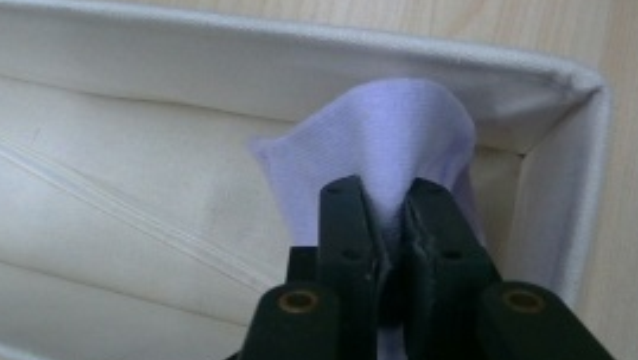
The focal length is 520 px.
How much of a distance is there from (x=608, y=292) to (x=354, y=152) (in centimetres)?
14.2

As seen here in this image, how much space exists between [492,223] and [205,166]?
125 millimetres

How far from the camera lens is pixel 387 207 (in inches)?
4.32

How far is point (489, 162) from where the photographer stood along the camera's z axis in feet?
0.686

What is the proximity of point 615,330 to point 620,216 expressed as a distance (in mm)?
45

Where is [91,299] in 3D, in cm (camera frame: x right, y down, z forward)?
(-9.3, 4.9, 21.4)

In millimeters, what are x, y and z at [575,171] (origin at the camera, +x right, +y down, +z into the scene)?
(62, -2, 121)

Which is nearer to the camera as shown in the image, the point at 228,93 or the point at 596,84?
the point at 596,84

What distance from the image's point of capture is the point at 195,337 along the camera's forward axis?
0.199 m

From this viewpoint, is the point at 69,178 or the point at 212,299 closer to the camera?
the point at 212,299

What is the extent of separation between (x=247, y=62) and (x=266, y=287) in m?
0.097

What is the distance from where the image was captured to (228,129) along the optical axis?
0.230 meters

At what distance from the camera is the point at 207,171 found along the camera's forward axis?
0.751ft

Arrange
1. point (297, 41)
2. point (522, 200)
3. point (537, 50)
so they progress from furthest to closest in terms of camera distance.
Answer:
point (537, 50) > point (522, 200) > point (297, 41)

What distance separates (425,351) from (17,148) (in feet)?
0.791

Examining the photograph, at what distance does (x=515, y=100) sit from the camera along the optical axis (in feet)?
0.446

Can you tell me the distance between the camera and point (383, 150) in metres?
0.111

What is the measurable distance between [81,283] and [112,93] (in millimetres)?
87

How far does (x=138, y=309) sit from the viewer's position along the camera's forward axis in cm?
21.5

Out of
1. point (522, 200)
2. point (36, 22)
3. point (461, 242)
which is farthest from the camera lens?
point (522, 200)

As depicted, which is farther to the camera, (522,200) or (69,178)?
(69,178)

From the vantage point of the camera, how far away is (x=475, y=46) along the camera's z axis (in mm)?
121

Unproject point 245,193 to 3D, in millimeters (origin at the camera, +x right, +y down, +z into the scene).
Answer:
(-31, 6, 223)
